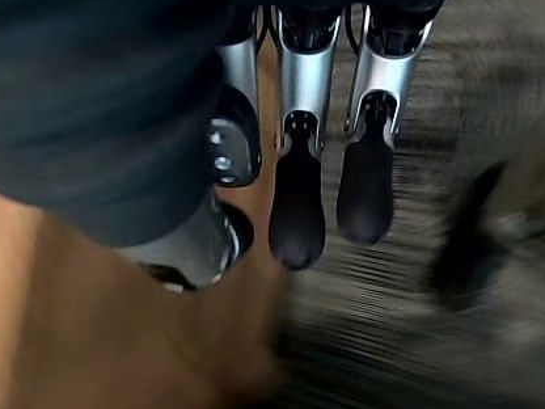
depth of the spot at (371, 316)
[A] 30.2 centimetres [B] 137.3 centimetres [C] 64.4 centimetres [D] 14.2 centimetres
C
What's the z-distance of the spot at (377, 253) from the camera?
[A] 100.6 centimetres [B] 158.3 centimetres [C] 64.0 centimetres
C
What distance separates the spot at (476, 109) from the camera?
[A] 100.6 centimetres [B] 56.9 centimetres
B
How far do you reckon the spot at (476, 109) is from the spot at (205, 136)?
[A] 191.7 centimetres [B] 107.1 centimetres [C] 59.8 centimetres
C
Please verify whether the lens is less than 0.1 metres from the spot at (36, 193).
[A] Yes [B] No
A
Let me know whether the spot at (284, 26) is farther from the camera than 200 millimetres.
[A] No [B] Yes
A
